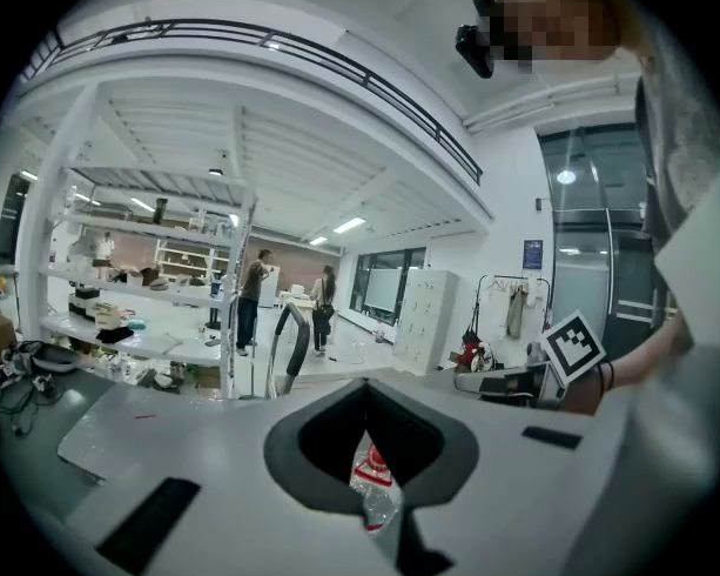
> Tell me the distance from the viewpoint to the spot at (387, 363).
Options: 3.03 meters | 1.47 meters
3.03 meters
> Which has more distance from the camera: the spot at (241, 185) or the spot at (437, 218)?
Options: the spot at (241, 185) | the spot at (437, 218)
the spot at (437, 218)
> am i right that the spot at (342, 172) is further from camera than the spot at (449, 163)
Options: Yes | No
Yes
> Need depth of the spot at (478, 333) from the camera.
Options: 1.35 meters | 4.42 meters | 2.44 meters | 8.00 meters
2.44 meters
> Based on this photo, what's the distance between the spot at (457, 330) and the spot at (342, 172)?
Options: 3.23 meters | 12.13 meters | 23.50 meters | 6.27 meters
3.23 meters
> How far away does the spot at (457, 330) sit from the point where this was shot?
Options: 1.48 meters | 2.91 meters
2.91 meters
